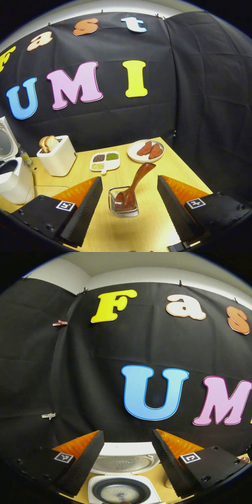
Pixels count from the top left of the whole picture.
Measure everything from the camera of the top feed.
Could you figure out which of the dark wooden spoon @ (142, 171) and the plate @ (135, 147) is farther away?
The plate.
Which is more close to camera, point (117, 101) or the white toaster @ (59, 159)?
The white toaster @ (59, 159).
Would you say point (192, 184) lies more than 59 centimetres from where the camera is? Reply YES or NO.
NO.
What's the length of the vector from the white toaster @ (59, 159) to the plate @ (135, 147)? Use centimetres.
41.4 centimetres.
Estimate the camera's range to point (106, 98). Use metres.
0.722 metres.
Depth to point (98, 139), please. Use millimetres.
795 millimetres.
